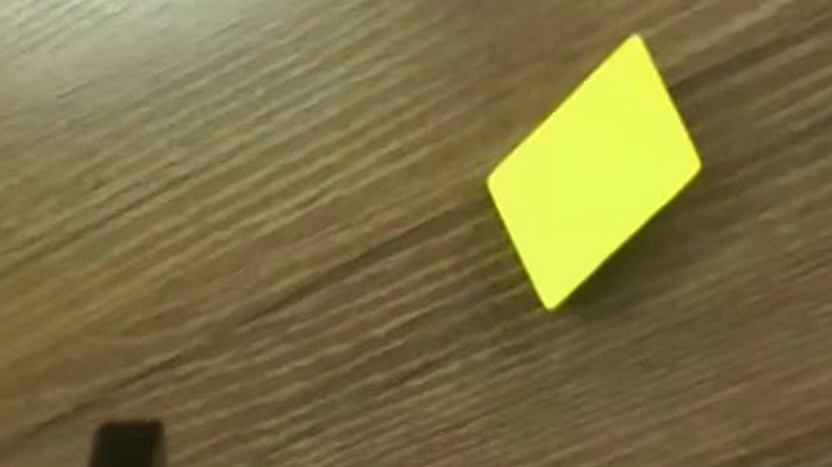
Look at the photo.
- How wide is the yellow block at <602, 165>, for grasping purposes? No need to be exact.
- 3 centimeters
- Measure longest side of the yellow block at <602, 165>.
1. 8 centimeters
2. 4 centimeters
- 2.
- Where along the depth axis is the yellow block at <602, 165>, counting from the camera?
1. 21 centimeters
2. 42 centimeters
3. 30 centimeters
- 3.
